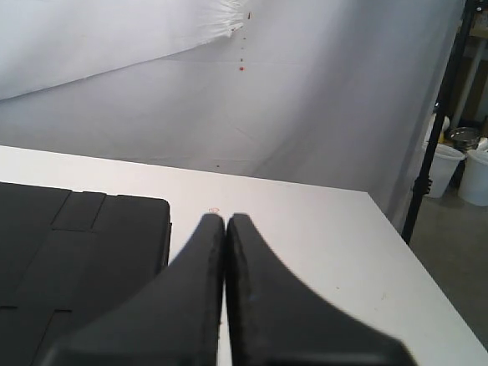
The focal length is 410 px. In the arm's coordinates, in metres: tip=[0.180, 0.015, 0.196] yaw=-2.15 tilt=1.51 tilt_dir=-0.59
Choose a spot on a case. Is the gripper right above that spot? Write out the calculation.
Case: at (53, 258)
Going straight down, the gripper lands: below the image
Offset right in the image ≈ -0.121 m
Offset up in the image ≈ 0.201 m
Image right, in the arm's axes = (cos(yaw), sin(yaw)) = (cos(-2.15), sin(-2.15)) = (-0.547, -0.837)
Image up, in the arm's axes = (-sin(yaw), cos(yaw)) = (0.837, -0.547)
Move = offset right × image right + offset up × image up = -0.121 × (-0.547, -0.837) + 0.201 × (0.837, -0.547) = (0.234, -0.009) m
New position = tip + move = (0.180, 0.015) + (0.234, -0.009) = (0.414, 0.006) m
Length of the move = √(0.234² + (-0.009)²) = 0.234 m
Lined up (within 0.02 m)? 0.234 ≥ 0.02, so no
